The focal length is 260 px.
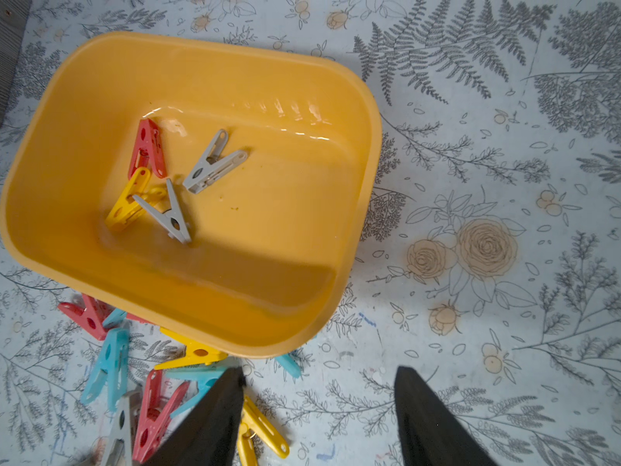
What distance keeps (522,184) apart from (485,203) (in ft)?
0.095

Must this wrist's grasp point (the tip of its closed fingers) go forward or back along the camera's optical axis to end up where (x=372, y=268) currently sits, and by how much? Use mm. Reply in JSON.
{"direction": "forward", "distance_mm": 98}

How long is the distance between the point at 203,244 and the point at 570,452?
0.279 m

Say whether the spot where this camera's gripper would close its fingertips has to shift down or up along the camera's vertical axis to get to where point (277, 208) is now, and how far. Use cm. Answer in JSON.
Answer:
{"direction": "up", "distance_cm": 6.9}

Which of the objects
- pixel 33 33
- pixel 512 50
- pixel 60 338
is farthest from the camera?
pixel 33 33

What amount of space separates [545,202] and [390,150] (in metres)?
0.113

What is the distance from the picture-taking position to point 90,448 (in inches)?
8.37

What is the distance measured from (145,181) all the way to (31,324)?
6.33 inches

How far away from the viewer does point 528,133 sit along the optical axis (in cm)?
18.8

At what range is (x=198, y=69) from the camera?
206 mm

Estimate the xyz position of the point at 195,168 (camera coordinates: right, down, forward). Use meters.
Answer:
(-0.096, -0.050, 0.221)

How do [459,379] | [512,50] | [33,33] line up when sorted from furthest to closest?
[33,33] → [512,50] → [459,379]

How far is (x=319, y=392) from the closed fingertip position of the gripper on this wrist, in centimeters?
10.7

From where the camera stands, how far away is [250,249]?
21.2cm

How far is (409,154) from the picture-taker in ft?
0.665

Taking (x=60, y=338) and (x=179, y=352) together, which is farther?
(x=60, y=338)

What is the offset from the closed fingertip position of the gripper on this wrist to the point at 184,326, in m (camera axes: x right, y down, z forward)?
(-0.072, -0.003, 0.048)

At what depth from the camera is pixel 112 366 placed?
208mm

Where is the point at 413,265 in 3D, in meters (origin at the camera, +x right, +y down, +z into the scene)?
(0.075, 0.022, 0.188)

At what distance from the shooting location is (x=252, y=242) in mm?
213

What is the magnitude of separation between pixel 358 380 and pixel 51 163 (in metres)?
0.274

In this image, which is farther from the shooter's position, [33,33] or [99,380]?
[33,33]

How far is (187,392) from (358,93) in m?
0.234

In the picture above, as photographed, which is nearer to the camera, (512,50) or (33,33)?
(512,50)

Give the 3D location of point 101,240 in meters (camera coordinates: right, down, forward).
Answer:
(-0.181, 0.006, 0.233)

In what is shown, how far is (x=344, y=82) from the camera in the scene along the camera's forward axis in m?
0.162

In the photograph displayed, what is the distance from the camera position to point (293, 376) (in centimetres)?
18.6
